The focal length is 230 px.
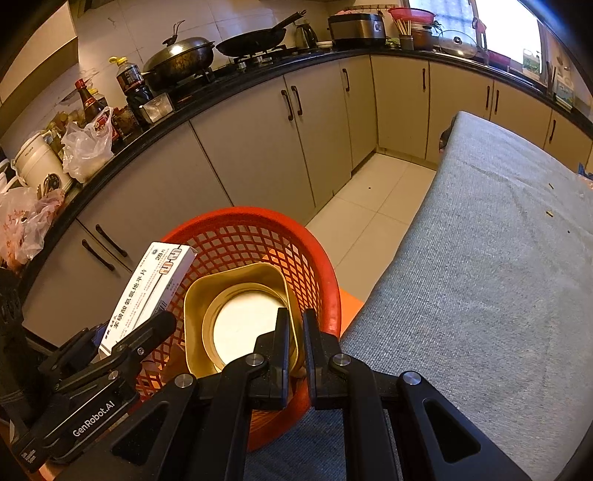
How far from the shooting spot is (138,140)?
1.309 feet

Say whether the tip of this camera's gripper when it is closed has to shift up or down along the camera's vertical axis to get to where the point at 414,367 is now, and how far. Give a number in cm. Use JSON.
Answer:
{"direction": "down", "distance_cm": 2.4}

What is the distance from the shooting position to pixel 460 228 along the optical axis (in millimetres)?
139

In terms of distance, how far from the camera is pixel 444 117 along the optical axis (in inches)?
34.44

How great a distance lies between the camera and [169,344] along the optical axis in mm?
179

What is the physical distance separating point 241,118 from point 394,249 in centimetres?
83.7

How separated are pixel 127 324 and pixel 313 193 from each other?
1.032 meters

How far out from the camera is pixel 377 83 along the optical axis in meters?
0.986

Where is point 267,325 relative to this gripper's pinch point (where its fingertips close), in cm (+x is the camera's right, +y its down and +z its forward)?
(-1.6, 0.5, 0.0)

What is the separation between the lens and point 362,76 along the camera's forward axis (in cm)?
90.9

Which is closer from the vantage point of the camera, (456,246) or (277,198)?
(456,246)

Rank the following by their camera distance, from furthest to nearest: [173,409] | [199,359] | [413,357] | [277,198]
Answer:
[277,198] > [199,359] > [413,357] > [173,409]

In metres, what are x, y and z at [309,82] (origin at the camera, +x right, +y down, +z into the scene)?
(0.069, -0.682, 0.705)

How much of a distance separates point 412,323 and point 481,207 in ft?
0.429

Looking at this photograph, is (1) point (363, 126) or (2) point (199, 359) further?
(1) point (363, 126)

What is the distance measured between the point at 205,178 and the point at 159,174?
0.488 feet

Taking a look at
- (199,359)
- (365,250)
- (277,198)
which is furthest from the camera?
(365,250)

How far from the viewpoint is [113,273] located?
0.489 metres

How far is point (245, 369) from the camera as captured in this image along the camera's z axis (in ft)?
0.237

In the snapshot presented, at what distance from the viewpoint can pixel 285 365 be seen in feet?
0.254

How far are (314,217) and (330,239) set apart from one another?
176 millimetres

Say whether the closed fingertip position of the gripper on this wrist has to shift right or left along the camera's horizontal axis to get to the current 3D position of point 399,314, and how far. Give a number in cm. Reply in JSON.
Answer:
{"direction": "right", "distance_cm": 6.1}

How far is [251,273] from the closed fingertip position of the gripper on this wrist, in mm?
36

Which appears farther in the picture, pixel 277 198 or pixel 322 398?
pixel 277 198

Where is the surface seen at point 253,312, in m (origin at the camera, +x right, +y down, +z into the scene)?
(-0.023, 0.036, 0.135)

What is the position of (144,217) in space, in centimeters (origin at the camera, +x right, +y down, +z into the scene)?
(-39.5, -10.0, 51.0)

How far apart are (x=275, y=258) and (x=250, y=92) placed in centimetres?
63.3
